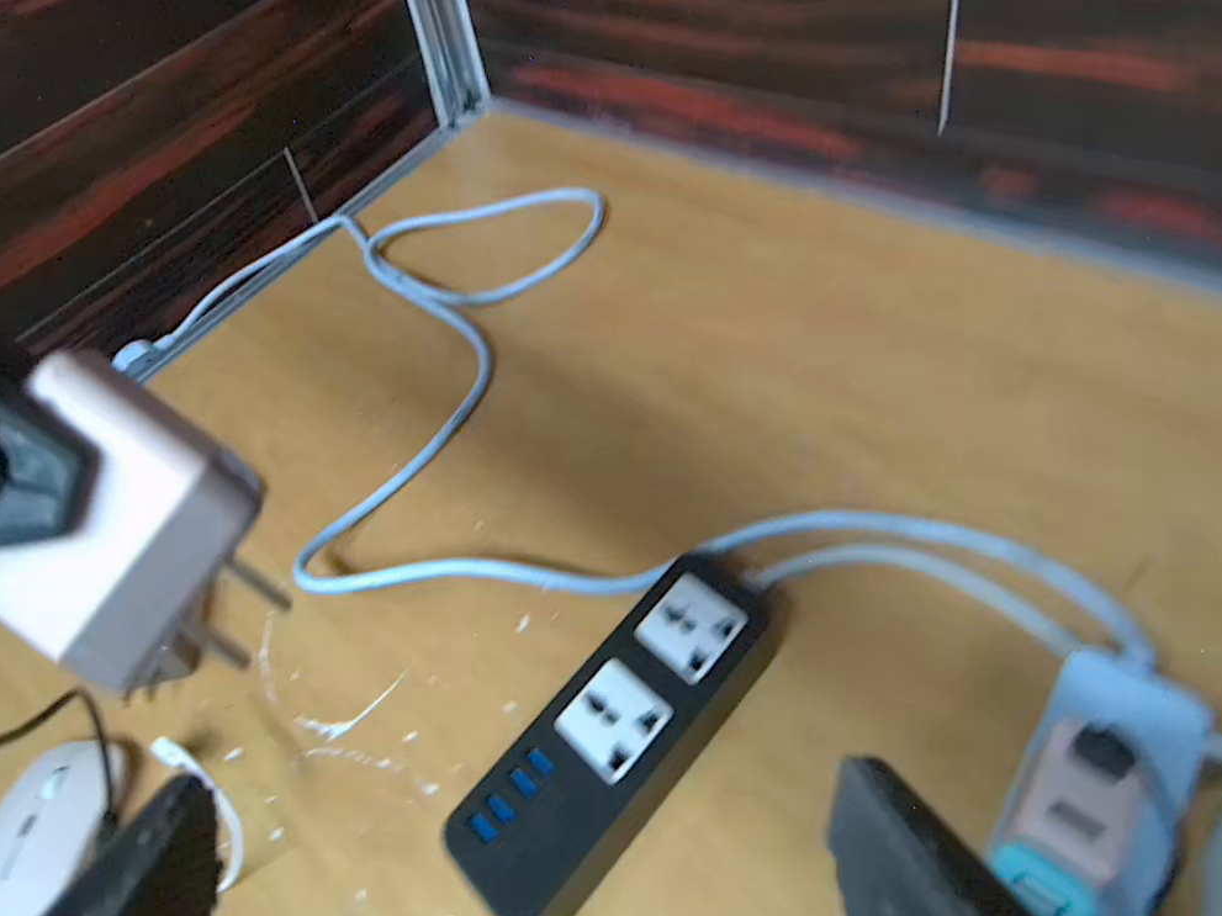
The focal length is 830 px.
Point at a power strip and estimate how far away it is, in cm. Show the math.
Position in the image: (544, 825)
Endpoints: (485, 898), (739, 580)
Size in the image = √((739 - 485)² + (898 - 580)²) = 407 px
True size ≈ 15.4 cm
Depth = focal length × true size / size in the image = 830 × 15.4 / 407 = 31.4 cm
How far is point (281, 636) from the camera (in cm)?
43.5
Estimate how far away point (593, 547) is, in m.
0.43
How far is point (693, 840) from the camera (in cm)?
32.5
